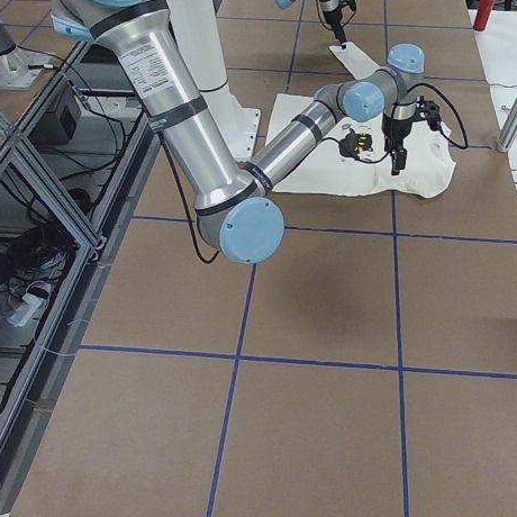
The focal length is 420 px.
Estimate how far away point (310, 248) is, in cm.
119.9
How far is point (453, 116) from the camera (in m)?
1.554
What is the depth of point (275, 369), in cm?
100.2
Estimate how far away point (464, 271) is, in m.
1.165
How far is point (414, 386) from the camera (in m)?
0.980
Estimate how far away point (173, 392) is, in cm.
97.0
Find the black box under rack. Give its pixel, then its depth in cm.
(56, 126), 240.7 cm
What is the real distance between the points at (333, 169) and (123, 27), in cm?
87.7
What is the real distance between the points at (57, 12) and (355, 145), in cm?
97.0
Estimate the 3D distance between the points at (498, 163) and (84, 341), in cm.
134.9
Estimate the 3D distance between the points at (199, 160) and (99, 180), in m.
1.969
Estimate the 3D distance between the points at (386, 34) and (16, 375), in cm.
215.3
